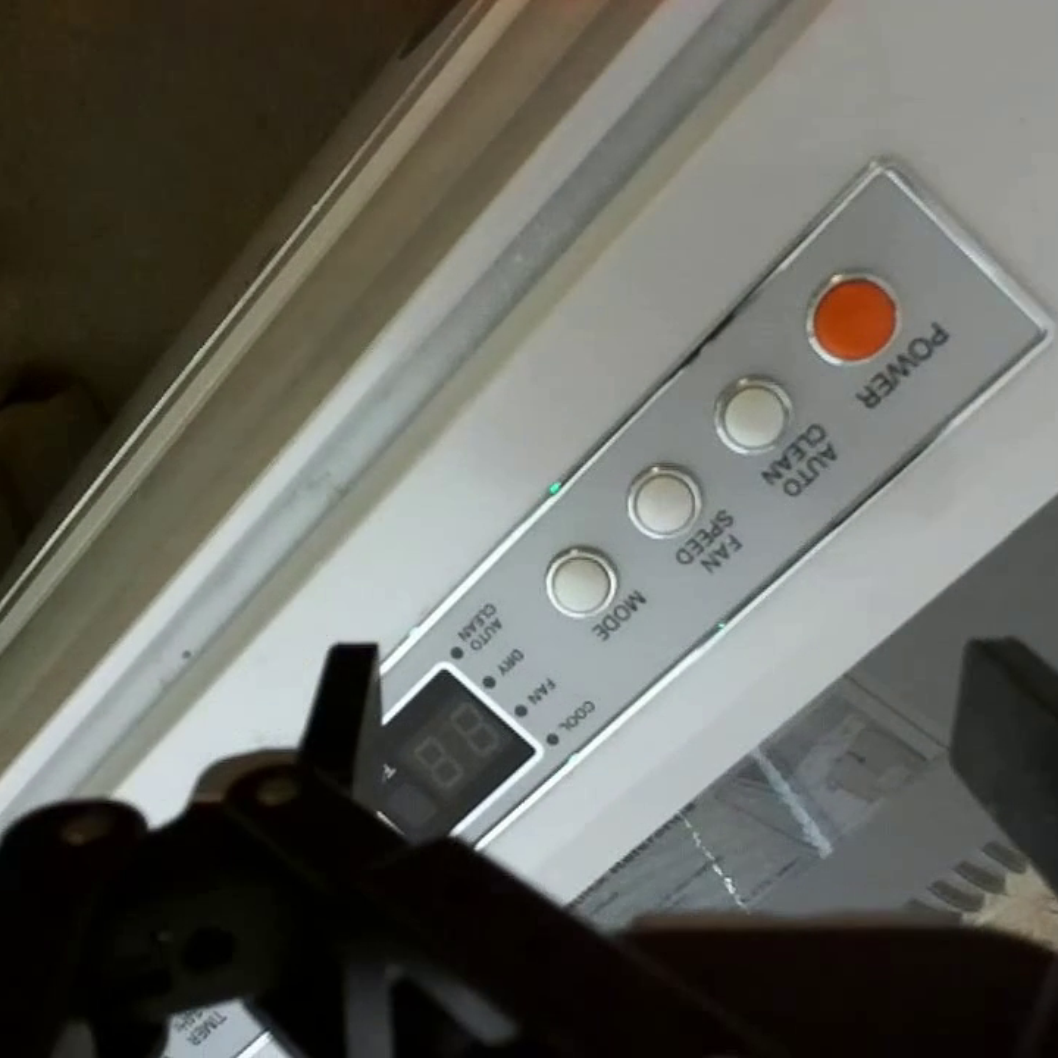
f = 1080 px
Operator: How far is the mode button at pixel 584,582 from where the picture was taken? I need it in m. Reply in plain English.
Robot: The mode button at pixel 584,582 appears at a camera distance of 0.235 m.
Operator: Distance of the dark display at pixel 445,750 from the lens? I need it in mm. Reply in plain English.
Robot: In this image, the depth of the dark display at pixel 445,750 is roughly 253 mm.
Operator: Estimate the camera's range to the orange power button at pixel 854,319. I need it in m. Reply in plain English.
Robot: The z-distance from the camera to the orange power button at pixel 854,319 is 0.210 m.
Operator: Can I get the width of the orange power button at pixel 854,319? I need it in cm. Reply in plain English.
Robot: The breadth of the orange power button at pixel 854,319 is about 1.7 cm.
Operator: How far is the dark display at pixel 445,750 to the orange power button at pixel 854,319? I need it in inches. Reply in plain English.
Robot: The dark display at pixel 445,750 and the orange power button at pixel 854,319 sit about 5.1 in from each other.
